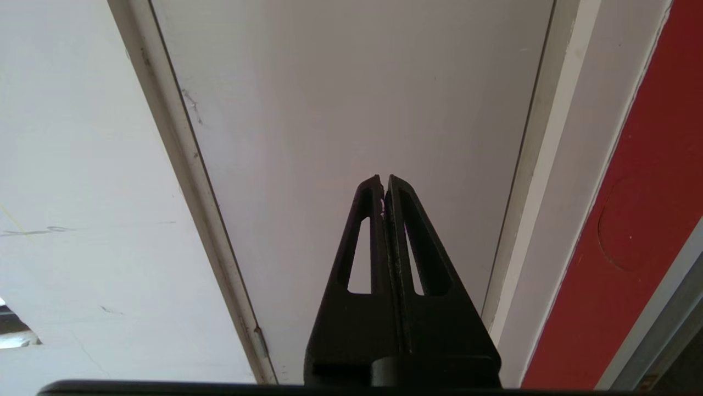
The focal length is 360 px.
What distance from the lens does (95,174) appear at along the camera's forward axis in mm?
527

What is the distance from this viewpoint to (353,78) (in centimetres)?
49.7

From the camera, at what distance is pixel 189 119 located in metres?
0.517

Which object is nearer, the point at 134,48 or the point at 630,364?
the point at 134,48

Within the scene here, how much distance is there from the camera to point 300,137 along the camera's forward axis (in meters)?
0.543

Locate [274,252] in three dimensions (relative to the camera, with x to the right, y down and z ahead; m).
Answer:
(-0.148, 0.093, 0.671)

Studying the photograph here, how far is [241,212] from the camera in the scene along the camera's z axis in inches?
24.16

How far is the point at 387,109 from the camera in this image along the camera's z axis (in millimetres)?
526

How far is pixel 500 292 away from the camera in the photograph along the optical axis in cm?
76.7

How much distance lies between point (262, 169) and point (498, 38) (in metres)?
0.392

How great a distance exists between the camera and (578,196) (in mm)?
587

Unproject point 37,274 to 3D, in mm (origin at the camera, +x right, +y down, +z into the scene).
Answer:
(-561, 126, 626)

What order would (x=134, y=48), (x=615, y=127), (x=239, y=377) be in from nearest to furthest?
(x=134, y=48)
(x=615, y=127)
(x=239, y=377)

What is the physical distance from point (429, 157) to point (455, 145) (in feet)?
0.147

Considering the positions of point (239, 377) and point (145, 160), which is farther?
point (239, 377)

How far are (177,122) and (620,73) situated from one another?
619 mm

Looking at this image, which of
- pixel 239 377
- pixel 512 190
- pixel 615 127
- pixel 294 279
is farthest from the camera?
pixel 239 377

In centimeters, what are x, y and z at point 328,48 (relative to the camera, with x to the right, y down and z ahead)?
(-3.3, -20.7, 47.3)

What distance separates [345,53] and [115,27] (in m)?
0.279

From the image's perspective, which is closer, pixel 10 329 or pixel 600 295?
pixel 600 295

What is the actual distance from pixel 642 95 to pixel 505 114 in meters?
0.170

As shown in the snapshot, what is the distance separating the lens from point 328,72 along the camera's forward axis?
49.0cm

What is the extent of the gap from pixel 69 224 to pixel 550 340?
0.931m
